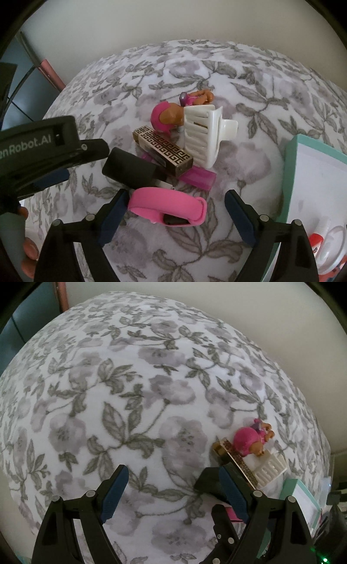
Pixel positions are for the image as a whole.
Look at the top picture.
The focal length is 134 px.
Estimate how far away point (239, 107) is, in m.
0.152
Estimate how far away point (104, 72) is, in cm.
33.8
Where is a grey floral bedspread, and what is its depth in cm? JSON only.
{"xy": [249, 87], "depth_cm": 16.4}
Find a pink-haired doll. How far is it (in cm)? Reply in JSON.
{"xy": [167, 116], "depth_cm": 12.9}
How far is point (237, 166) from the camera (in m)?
0.125
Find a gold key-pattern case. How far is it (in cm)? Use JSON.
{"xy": [163, 152], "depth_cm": 12.2}
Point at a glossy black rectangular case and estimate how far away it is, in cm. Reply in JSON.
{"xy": [132, 171], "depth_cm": 10.8}
